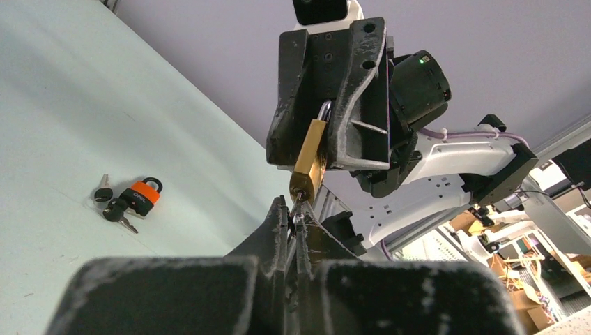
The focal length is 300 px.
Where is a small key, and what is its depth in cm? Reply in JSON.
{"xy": [103, 193], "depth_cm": 42.1}
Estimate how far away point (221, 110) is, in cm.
78.1
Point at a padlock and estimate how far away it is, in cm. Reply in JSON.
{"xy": [140, 195], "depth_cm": 43.8}
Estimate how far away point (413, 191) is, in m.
0.505
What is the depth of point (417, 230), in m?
0.832
